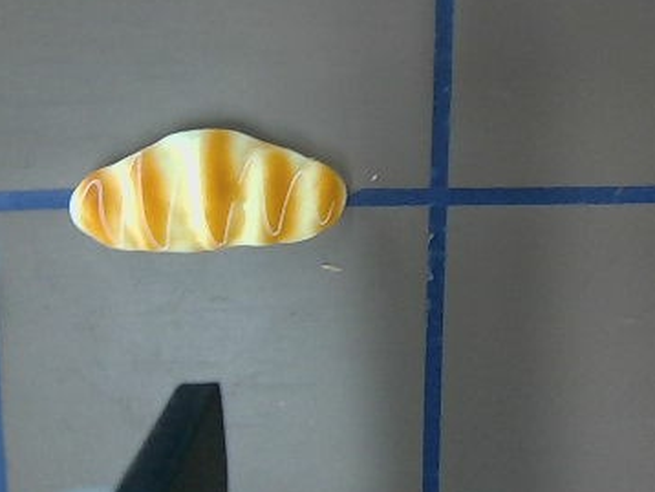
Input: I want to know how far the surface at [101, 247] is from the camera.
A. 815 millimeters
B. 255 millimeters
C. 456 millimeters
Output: C
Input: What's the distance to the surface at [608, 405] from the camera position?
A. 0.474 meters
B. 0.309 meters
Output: A
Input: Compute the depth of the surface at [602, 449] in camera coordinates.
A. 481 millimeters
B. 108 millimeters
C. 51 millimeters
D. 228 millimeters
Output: A
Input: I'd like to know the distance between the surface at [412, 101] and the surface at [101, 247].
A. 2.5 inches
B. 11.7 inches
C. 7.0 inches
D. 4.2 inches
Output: C
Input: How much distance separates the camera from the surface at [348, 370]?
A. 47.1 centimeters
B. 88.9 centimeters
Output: A
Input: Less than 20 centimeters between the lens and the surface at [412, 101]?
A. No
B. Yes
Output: A
